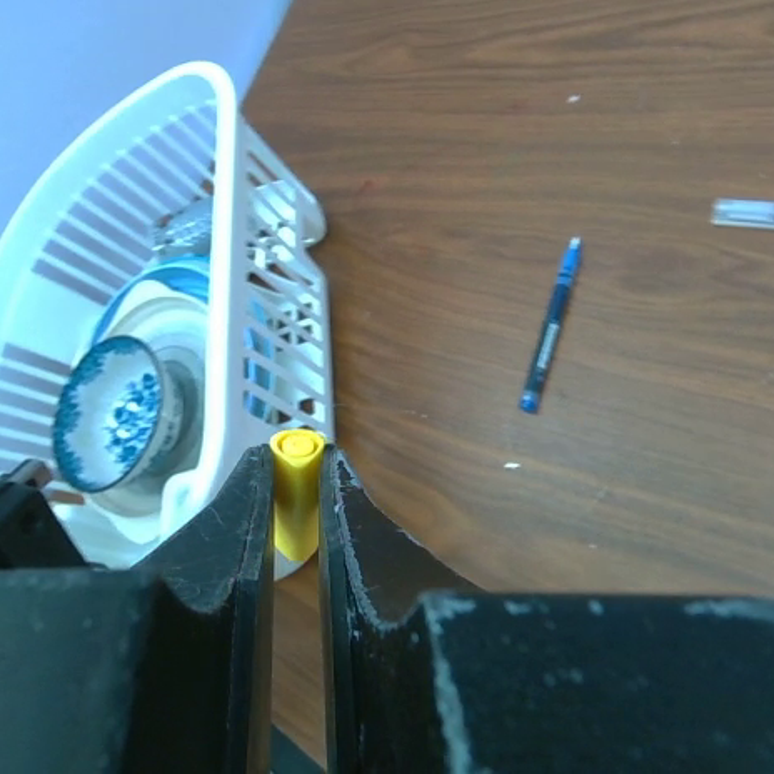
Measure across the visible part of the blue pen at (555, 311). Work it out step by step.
Physical size ≈ 12.1 cm
Endpoints: (527, 410), (576, 237)
Size in the image = sqrt((576 - 527)^2 + (410 - 237)^2) = 180 px
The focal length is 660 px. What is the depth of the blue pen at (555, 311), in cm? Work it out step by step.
Depth = focal length * physical size / size in the image = 660 * 12.1 / 180 = 44.4 cm
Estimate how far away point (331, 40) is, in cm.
67.1
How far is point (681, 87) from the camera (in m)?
0.424
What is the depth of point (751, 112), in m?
0.392
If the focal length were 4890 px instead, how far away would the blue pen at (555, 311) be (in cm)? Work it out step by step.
Depth = focal length * physical size / size in the image = 4890 * 12.1 / 180 = 328.7 cm
